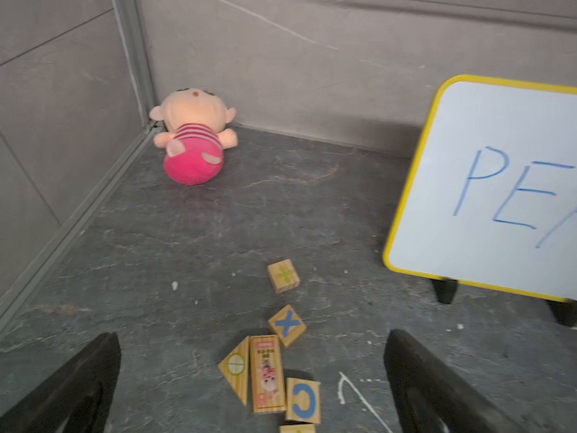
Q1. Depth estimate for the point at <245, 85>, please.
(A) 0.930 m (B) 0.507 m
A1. (B) 0.507 m

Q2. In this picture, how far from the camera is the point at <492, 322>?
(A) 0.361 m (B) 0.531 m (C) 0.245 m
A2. (A) 0.361 m

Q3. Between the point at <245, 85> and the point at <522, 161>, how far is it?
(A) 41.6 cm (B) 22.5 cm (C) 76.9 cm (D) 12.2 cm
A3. (A) 41.6 cm

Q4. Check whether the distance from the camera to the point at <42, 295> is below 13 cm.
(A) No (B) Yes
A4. (A) No

